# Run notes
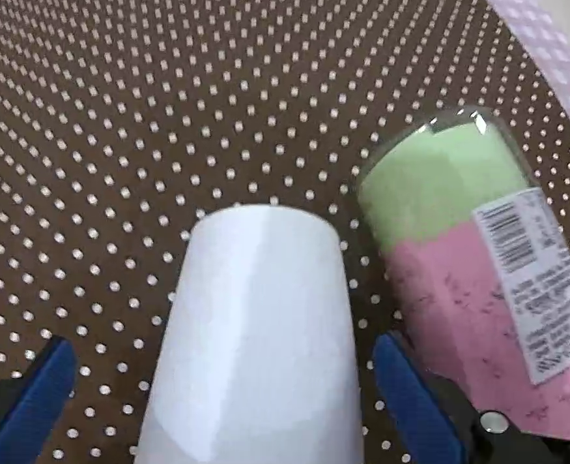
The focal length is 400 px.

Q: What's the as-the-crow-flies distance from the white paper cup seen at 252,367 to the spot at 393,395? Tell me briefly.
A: It's about 0.041 m.
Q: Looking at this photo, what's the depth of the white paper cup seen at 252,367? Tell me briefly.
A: It's 0.096 m away.
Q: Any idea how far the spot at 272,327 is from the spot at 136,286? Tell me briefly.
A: Straight line: 0.079 m.
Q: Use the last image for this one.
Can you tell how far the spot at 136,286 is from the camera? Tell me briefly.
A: 0.158 m.
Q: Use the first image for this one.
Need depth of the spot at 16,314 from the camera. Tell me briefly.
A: That's 0.146 m.
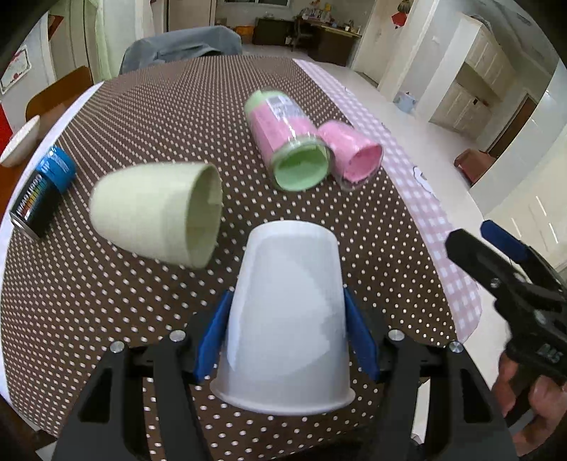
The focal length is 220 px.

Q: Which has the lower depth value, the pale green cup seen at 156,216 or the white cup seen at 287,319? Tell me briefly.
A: The white cup sits closer.
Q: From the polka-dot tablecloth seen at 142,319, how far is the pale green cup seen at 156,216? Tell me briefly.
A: It comes to 0.087 m.
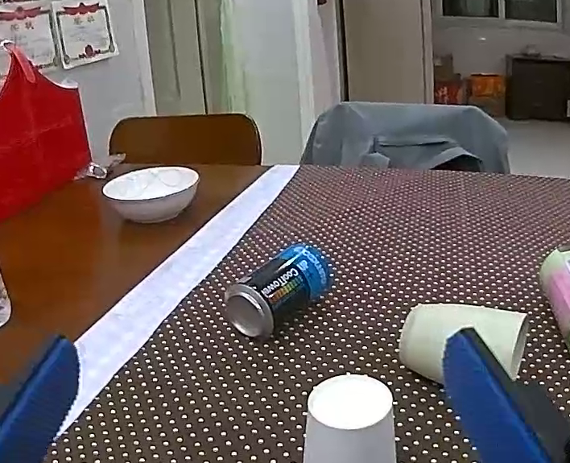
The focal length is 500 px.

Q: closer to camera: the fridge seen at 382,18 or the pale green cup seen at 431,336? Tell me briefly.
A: That would be the pale green cup.
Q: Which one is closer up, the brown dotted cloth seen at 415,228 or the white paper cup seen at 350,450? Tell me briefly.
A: The white paper cup is in front.
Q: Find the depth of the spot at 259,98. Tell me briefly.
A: 2.576 m or so.
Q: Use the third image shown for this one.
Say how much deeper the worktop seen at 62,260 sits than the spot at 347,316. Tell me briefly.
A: The worktop seen at 62,260 is farther by 0.168 m.
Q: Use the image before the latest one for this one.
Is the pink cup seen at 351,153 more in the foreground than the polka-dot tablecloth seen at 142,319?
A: No
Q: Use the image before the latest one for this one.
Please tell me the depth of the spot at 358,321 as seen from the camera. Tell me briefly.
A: 0.086 m or so.
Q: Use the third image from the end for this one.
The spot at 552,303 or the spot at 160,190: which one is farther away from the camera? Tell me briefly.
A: The spot at 160,190 is more distant.
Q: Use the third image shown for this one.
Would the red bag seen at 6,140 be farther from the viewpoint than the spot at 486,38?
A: No
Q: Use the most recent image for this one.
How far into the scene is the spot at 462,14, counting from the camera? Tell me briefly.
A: 4.183 m.
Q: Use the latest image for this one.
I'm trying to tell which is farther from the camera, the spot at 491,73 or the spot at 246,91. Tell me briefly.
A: Probably the spot at 491,73.
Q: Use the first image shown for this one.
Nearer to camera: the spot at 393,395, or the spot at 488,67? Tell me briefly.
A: The spot at 393,395 sits closer.
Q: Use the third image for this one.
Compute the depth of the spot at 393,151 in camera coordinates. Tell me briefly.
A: Depth: 1.181 m.
